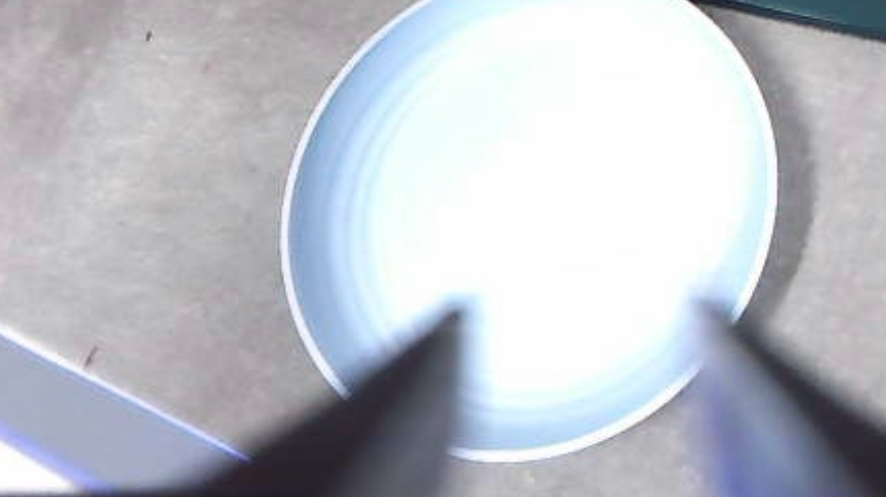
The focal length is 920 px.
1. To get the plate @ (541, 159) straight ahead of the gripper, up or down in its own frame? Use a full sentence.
In the gripper's own frame, pointing straight at the plate @ (541, 159) requires the gripper to move down.
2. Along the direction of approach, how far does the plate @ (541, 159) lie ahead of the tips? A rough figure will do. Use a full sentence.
The approach-axis offset between the TCP and the plate @ (541, 159) is 25 cm.
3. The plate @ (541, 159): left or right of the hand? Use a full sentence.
For alignment with the plate @ (541, 159), the direction of travel is left.
